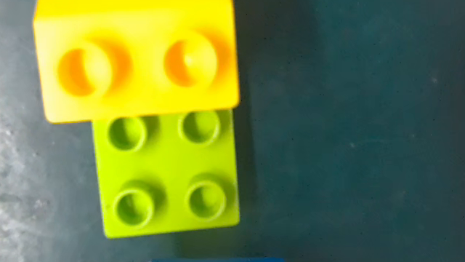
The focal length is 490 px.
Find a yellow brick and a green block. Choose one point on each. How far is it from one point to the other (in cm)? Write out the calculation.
Yellow brick: pixel (133, 11), depth ~ 7.7 cm
Green block: pixel (167, 159), depth ~ 10.5 cm
Difference in the image plane ~ 2.5 cm
Depth difference = 10.5 - 7.7 = 2.8 cm
Straight-line distance = sqrt(difference in the image plane**2 + depth difference**2) = sqrt(2.5**2 + 2.8**2) = 3.8 cm
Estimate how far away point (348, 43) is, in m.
0.12
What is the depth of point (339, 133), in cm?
12.6
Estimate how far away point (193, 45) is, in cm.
7.9
